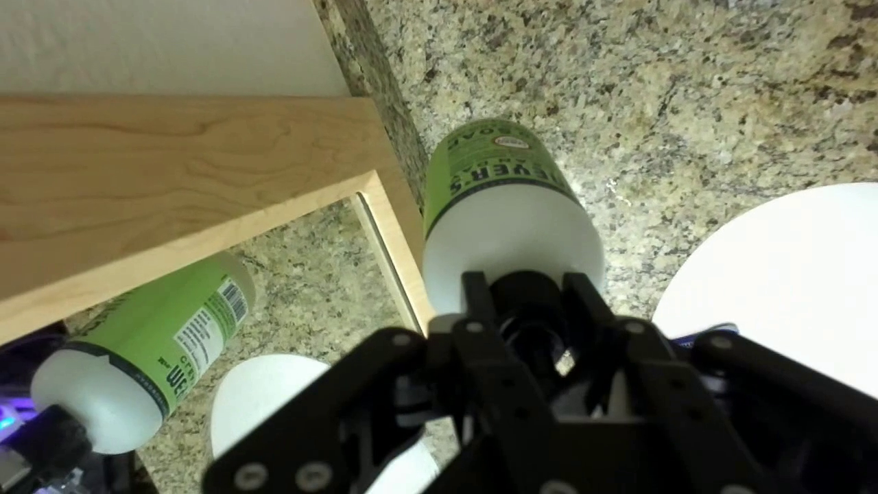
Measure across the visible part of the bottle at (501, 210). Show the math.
Physical size ~ 5.6 cm
Endpoints: (424, 223), (576, 199)
Apparent size = sqrt((576 - 424)**2 + (223 - 199)**2) = 154 px
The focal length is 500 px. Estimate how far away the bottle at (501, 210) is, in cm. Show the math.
Distance = focal length * physical size / apparent size = 500 * 5.6 / 154 = 18.2 cm
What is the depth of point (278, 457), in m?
0.08
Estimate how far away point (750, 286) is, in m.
0.45
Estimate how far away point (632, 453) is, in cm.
8.8
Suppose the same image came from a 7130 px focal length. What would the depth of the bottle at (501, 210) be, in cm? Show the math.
Distance = focal length * physical size / apparent size = 7130 * 5.6 / 154 = 259.3 cm
